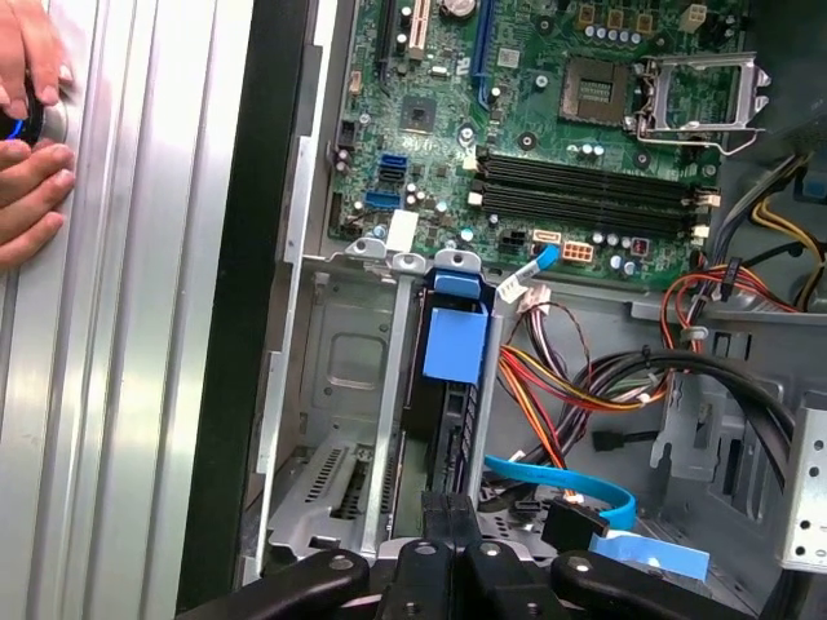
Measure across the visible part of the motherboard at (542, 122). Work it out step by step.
Actual size ≈ 24.1 cm
Edges: (346, 95), (714, 147)
Size in the image = √((714 − 346)² + (147 − 95)²) = 372 px
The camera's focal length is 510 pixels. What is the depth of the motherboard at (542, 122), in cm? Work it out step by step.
Distance from the camera = focal length × actual size ÷ size in the image = 510 × 24.1 ÷ 372 = 33.0 cm
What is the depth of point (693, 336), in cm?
30.4
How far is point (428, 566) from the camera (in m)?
0.100
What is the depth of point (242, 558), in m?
0.184
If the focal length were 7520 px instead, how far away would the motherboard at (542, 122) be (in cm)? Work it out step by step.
Distance from the camera = focal length × actual size ÷ size in the image = 7520 × 24.1 ÷ 372 = 487.2 cm
